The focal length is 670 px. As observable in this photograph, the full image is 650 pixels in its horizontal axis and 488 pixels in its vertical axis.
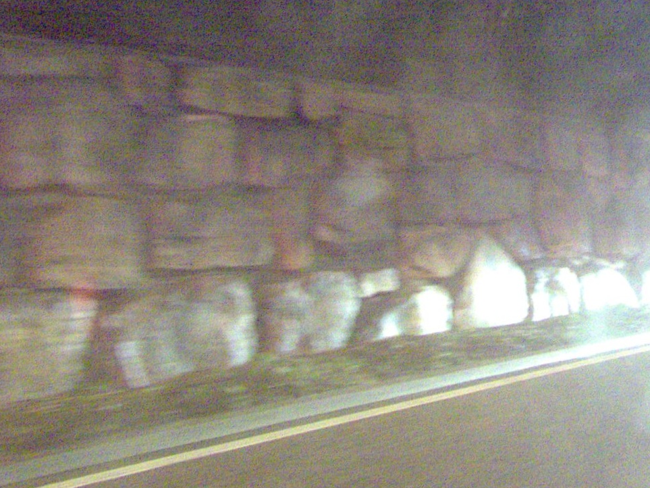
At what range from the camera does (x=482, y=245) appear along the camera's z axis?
738cm

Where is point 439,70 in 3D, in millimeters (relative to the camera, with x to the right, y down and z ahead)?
(2190, -3186, 12479)

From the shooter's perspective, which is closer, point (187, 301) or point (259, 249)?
point (187, 301)

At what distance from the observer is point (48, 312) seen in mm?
4935

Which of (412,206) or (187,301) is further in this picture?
(412,206)

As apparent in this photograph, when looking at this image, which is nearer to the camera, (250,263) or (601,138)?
(250,263)

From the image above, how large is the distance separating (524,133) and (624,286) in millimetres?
2659

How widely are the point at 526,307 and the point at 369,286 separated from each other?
7.36 ft

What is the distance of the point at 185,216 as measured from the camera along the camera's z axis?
5.58m

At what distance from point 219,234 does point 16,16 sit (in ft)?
14.6

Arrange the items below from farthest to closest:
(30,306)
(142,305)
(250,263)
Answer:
(250,263) → (142,305) → (30,306)

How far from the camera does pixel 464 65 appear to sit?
13.6 metres

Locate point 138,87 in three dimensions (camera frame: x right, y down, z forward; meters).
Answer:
(-1.47, -1.20, 5.51)

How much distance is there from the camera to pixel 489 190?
7489 mm

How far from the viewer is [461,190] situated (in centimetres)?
725

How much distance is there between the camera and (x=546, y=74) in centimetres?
1398

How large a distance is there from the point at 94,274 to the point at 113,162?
810mm

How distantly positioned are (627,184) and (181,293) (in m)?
6.71

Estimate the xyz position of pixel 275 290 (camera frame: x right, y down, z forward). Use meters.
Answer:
(-0.42, 0.39, 5.95)

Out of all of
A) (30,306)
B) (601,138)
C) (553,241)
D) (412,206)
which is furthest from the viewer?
(601,138)

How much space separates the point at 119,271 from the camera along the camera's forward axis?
5.29m

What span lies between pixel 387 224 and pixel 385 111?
1.15 metres

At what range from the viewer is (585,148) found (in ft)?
28.5
